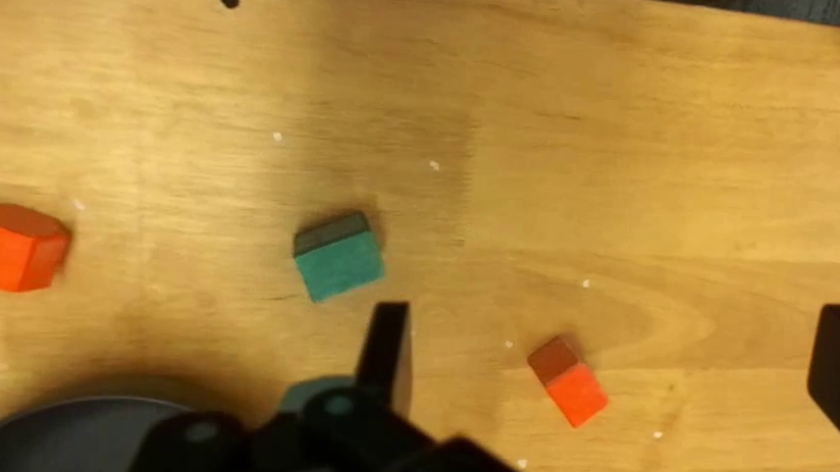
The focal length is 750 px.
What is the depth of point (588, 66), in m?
0.41
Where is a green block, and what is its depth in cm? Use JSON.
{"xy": [334, 248], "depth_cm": 37.2}
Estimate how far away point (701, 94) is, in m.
0.43
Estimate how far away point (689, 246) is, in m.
0.46
